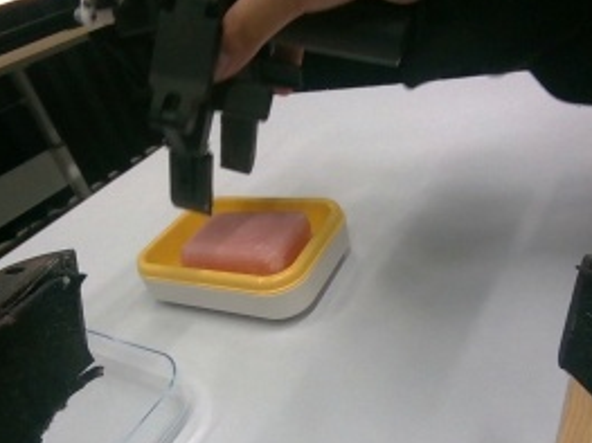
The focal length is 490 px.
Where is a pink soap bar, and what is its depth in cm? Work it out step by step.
Position in the image: (248, 243)
Edge pixels: (187, 242), (307, 242)
Size in pixels = 307 - 187 = 120 px
Physical size: about 7.9 cm
Distance from the camera = focal length * physical size / size in pixels = 490 * 7.9 / 120 = 32.3 cm
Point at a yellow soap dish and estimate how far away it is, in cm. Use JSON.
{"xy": [275, 295], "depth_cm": 27.9}
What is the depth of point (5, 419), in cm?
7.0
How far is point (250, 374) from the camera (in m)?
0.270
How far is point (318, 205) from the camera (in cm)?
32.9
